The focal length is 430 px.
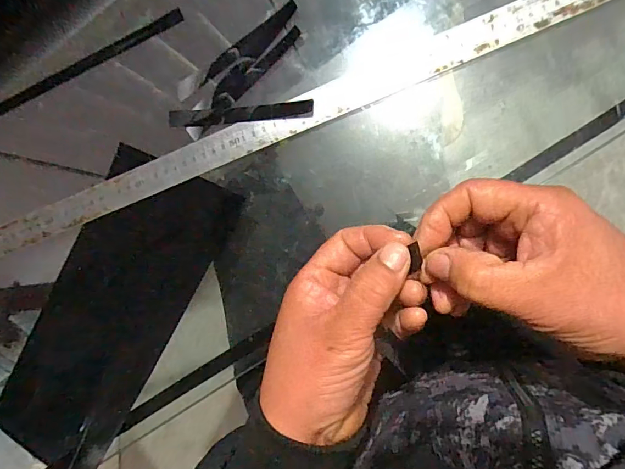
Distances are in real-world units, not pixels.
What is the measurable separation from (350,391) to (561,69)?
3.384ft

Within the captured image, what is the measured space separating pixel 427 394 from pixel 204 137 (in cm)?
28.1

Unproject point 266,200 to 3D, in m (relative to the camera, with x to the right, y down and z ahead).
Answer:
(-0.041, -0.030, 0.378)

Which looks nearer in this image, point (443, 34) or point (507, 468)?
point (507, 468)

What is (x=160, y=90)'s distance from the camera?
38.2 centimetres

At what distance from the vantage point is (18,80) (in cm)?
42.8

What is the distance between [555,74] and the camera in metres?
0.983

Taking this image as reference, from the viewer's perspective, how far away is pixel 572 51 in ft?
3.185

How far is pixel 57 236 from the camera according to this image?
16.32 inches

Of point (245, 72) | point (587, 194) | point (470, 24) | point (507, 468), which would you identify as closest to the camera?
point (507, 468)

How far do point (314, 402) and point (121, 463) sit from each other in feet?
4.149

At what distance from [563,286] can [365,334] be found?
10.0cm

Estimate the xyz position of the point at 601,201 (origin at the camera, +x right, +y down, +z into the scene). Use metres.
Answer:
(0.648, -0.074, 0.966)

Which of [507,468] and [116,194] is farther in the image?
[116,194]

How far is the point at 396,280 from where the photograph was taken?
238 millimetres

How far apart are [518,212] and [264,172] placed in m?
0.217

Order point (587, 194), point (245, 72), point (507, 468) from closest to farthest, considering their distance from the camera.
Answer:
1. point (507, 468)
2. point (245, 72)
3. point (587, 194)

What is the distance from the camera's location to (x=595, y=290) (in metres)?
0.202

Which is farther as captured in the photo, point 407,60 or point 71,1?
point 71,1

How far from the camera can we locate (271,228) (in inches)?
14.86

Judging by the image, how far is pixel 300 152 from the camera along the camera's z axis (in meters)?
0.370

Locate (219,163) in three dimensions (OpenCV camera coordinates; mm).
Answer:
(-82, -62, 381)

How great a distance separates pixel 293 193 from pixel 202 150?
0.299ft
